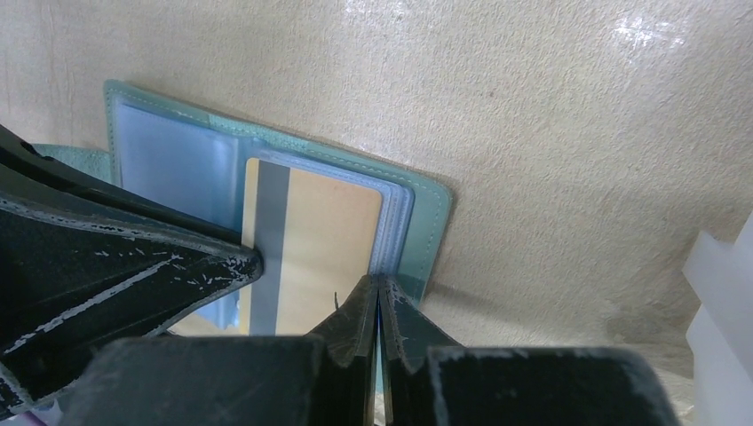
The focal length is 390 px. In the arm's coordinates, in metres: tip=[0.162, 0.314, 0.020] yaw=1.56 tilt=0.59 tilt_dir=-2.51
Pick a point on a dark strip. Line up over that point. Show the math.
Dark strip: at (273, 181)
Where the gripper would land: (390, 272)
Gap right in the image: about -0.044 m
Gap up in the image: about 0.038 m
Image right, in the arm's axes = (cos(yaw), sin(yaw)) = (cos(1.56), sin(1.56)) = (0.011, 1.000)
Image up, in the arm's axes = (-sin(yaw), cos(yaw)) = (-1.000, 0.011)
Move = gap right * image right + gap up * image up = -0.044 * (0.011, 1.000) + 0.038 * (-1.000, 0.011) = (-0.038, -0.044) m
Goal = tip + move = (0.162, 0.314) + (-0.038, -0.044) = (0.124, 0.270) m
Length of the move = sqrt((-0.038)^2 + (-0.044)^2) = 0.058 m
Lined up already (within 0.02 m)? 0.058 >= 0.02, so no
